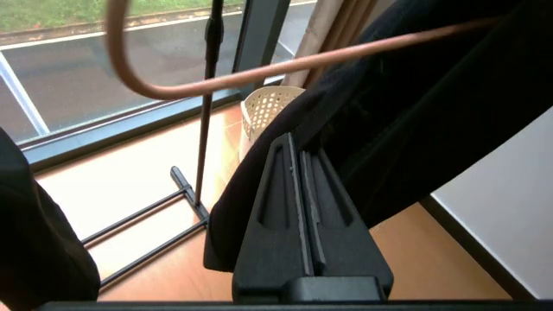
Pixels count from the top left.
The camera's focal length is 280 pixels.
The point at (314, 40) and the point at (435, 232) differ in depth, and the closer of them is the point at (314, 40).
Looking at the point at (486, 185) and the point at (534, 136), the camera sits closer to the point at (534, 136).
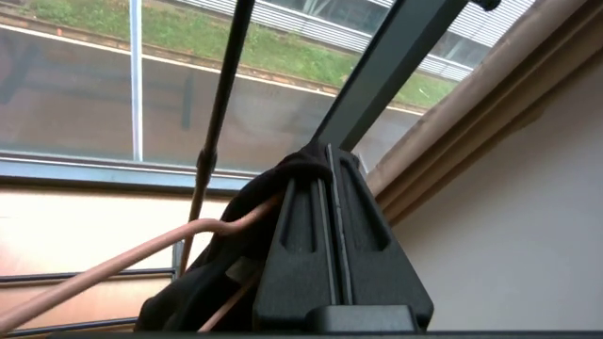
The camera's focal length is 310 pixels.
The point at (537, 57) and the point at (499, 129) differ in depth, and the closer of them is the point at (537, 57).
